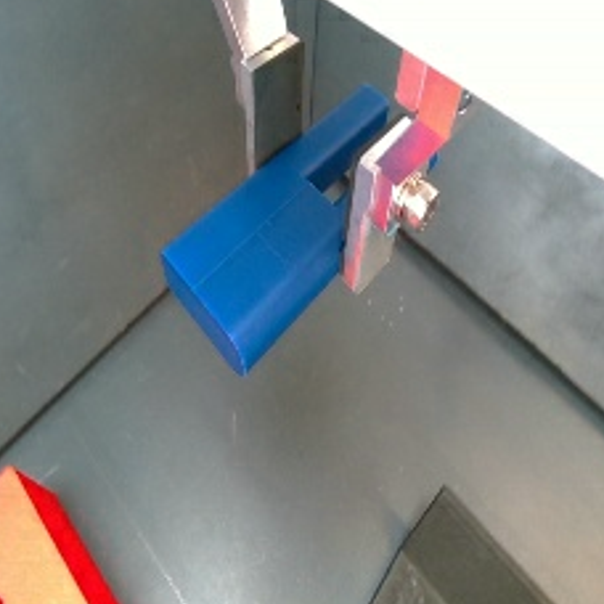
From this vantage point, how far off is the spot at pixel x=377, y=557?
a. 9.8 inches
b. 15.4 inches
a
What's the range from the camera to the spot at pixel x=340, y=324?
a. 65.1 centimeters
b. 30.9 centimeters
b
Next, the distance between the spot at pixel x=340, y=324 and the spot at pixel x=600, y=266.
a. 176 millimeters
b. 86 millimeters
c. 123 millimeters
a
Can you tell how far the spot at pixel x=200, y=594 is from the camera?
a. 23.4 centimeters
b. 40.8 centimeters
a
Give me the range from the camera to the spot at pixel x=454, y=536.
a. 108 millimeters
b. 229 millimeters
b
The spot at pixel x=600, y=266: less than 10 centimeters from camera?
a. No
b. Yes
a
